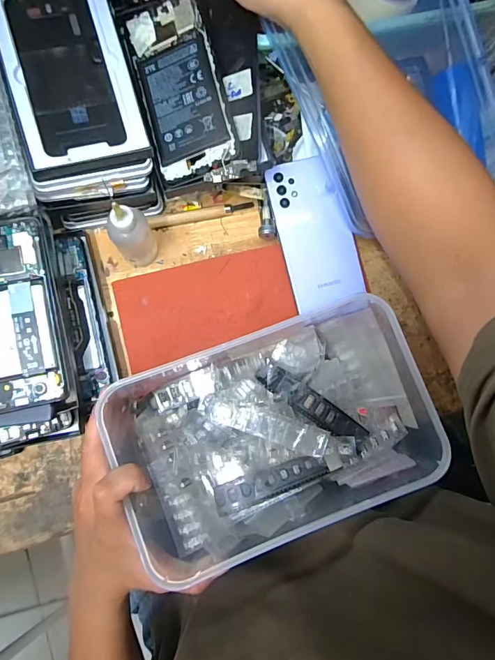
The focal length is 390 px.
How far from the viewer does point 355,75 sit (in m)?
0.299

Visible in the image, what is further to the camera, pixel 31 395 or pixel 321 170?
pixel 321 170

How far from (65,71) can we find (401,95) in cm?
27.3

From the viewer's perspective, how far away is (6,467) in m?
0.368

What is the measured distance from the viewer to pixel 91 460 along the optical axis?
1.006 ft

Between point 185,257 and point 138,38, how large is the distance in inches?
7.80

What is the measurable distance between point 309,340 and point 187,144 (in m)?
0.204

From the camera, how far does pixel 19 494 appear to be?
1.206 ft

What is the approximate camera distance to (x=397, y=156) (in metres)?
0.300

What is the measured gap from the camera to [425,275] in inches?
12.28

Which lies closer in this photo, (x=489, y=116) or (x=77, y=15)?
(x=77, y=15)

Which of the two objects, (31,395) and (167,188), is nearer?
(31,395)

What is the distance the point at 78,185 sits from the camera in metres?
0.346

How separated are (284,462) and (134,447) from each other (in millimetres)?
133

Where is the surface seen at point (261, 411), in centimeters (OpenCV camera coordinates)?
(1.2, 7.1, 34.4)

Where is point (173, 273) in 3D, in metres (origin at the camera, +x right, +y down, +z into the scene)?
(-0.075, -0.057, 0.399)

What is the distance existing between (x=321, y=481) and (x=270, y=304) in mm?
174

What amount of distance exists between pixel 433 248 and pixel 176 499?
28.9cm

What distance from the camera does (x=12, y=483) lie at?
368mm

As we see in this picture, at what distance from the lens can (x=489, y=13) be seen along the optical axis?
369 mm

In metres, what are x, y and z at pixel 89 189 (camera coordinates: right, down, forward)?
(-0.141, -0.126, 0.353)
